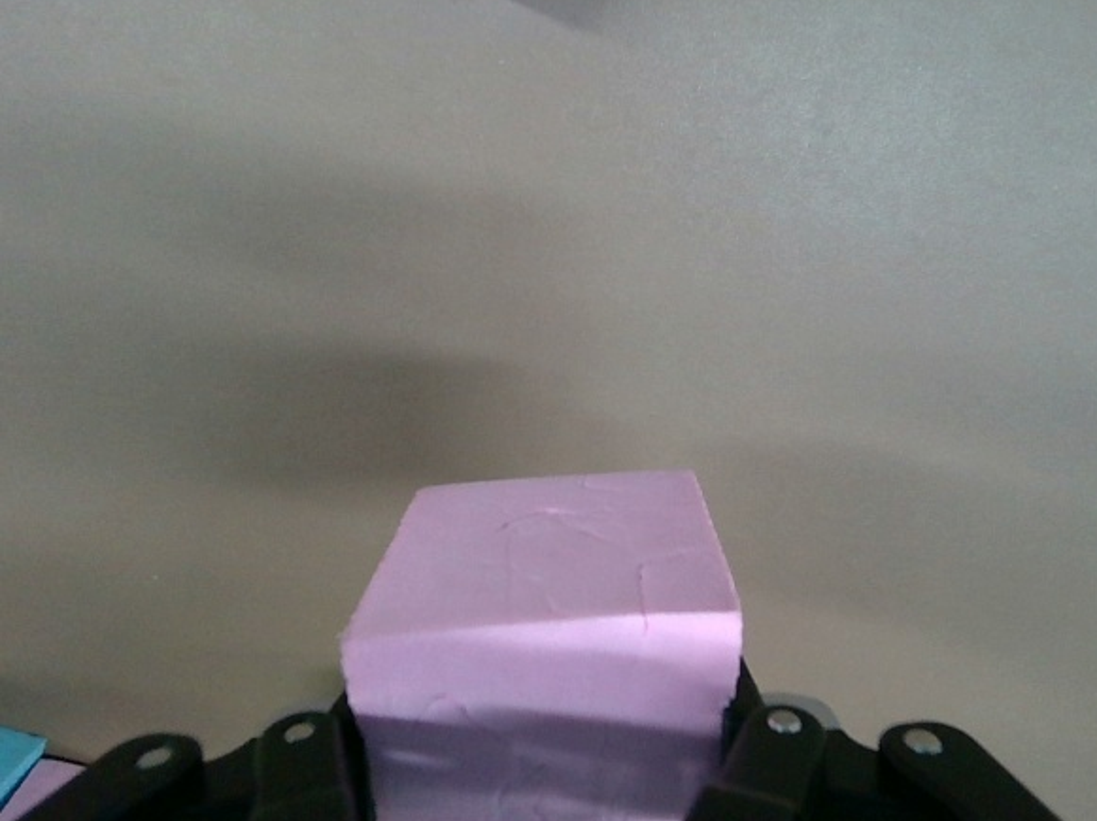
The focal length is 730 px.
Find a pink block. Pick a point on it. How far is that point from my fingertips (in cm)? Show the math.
Where the fingertips would meet: at (560, 644), depth ≈ 16.4 cm
Pink block: at (542, 644), depth ≈ 11.4 cm
Forward = object depth - fingertip depth = 11.4 - 16.4 = -5.0 cm
Right of the fingertips ≈ 0.1 cm
Down from the fingertips ≈ -1.8 cm
Total distance = √(forward² + right² + down²) = √((-5.0)² + 0.1² + (-1.8)²) = 5.3 cm
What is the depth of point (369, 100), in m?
0.281
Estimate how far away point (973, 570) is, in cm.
34.9
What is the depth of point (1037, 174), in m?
0.296
